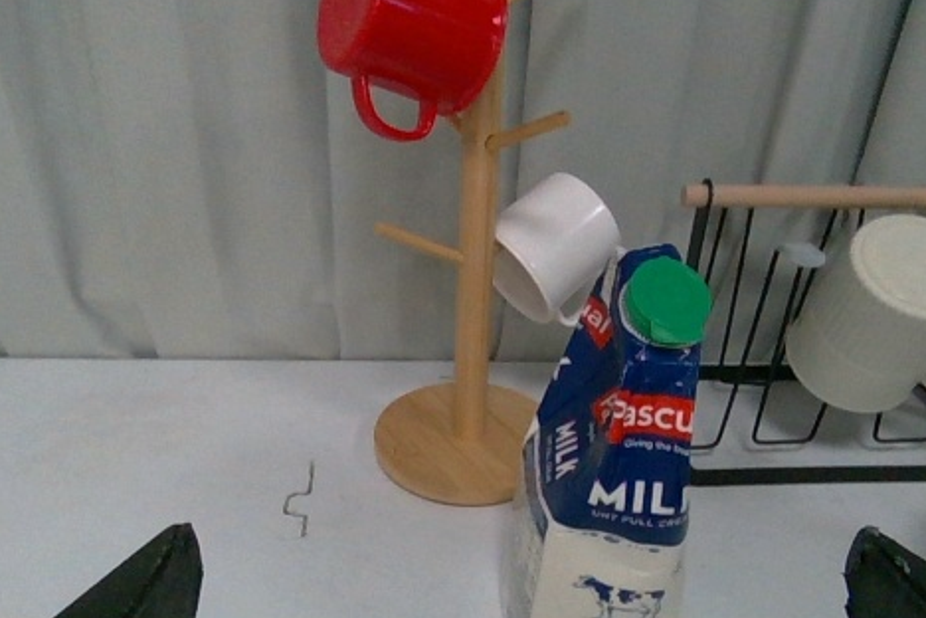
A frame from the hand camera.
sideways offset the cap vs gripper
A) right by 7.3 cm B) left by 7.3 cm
A
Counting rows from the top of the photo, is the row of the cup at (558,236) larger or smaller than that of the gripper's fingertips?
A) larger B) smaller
B
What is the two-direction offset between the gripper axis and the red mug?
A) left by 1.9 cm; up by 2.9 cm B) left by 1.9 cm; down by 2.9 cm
A
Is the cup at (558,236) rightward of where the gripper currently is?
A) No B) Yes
B
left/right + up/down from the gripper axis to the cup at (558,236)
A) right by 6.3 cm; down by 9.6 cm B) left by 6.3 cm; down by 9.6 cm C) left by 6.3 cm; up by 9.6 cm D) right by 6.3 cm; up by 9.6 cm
A
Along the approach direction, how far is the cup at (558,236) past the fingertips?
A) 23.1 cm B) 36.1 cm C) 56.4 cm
B
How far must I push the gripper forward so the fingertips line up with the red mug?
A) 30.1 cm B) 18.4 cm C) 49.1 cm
A
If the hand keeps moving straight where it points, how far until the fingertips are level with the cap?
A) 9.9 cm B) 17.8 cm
B
